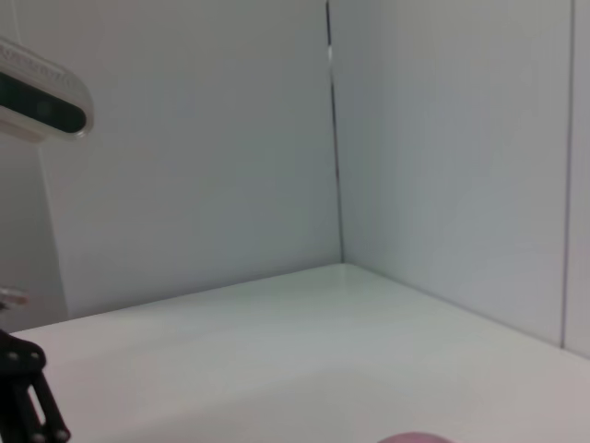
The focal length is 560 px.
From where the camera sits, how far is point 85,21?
0.710 meters

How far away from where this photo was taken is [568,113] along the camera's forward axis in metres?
0.483

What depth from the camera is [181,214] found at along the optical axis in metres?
0.808

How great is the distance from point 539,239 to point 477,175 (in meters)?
0.099

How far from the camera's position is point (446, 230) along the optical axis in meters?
0.665

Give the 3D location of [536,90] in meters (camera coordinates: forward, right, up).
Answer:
(0.510, 0.212, 0.119)

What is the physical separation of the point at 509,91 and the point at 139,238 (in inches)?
20.39

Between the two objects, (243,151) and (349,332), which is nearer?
(349,332)

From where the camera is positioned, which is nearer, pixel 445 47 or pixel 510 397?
pixel 510 397

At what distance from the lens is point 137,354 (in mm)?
622

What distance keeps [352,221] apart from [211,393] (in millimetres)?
424

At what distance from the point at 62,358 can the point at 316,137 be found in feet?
1.547

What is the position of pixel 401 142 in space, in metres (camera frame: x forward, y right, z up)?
(0.718, 0.129, 0.103)

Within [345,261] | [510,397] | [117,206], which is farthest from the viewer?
[345,261]

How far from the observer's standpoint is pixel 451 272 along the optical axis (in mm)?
672

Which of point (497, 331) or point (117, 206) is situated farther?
point (117, 206)

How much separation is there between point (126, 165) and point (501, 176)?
19.01 inches

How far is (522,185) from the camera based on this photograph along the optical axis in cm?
54.5

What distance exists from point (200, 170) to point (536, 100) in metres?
0.465

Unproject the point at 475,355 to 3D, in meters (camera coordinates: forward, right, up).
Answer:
(0.545, 0.169, -0.129)

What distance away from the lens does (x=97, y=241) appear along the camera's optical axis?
0.771 m

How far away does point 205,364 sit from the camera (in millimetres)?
582

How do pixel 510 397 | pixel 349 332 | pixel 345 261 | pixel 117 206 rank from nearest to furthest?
pixel 510 397, pixel 349 332, pixel 117 206, pixel 345 261
